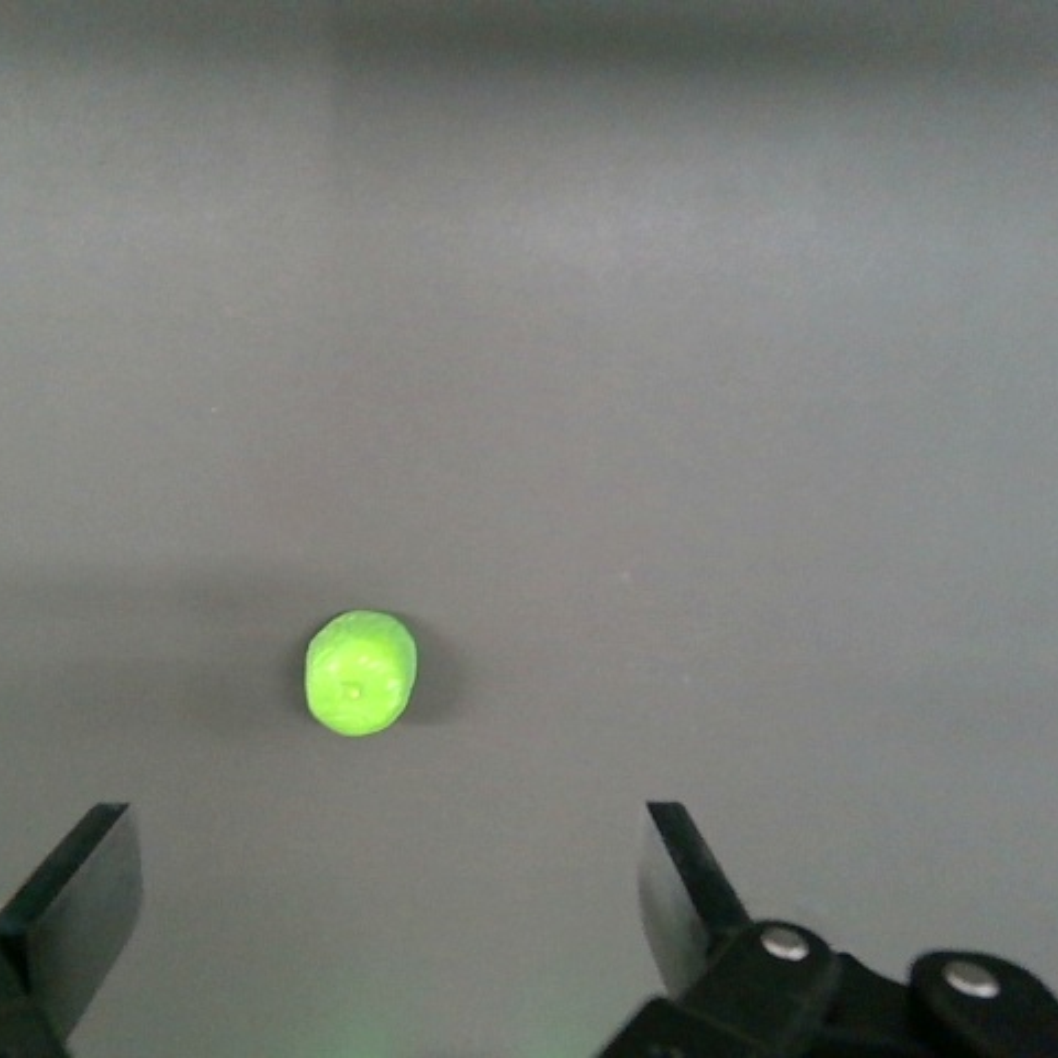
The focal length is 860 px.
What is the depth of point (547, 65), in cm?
50.9
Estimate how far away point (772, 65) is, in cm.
50.6
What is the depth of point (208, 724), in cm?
60.3
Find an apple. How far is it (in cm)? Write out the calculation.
Pixel: (360, 673)
Edge pixels: (361, 611), (361, 735)
Apparent size = 735 - 611 = 124 px
Actual size ≈ 7.9 cm
Distance = focal length × actual size / apparent size = 860 × 7.9 / 124 = 54.8 cm
